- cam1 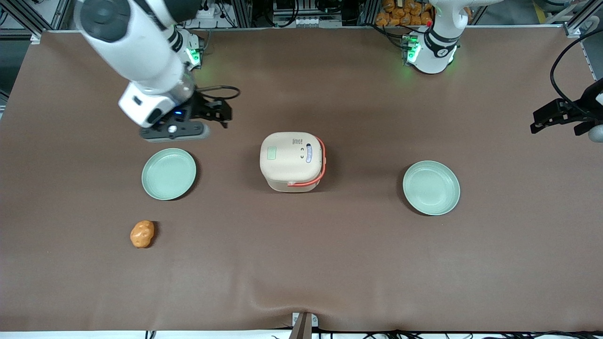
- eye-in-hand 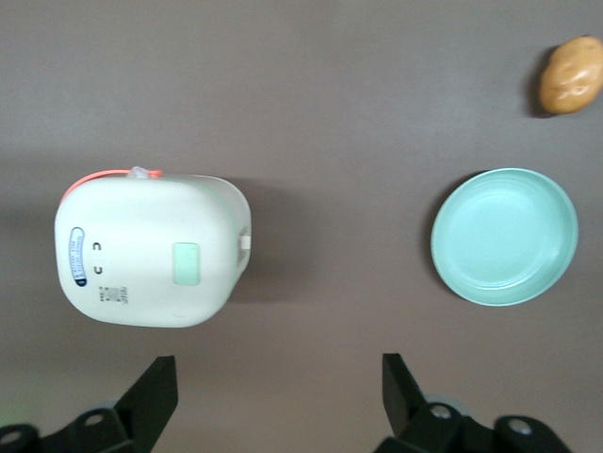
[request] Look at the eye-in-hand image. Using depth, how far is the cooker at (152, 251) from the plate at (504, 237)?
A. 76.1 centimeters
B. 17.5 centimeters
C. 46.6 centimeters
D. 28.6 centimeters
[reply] C
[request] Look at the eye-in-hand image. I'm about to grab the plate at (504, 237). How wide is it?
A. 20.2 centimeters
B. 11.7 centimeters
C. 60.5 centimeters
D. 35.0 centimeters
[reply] A
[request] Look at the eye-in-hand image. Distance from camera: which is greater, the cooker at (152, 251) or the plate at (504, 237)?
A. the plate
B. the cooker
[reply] A
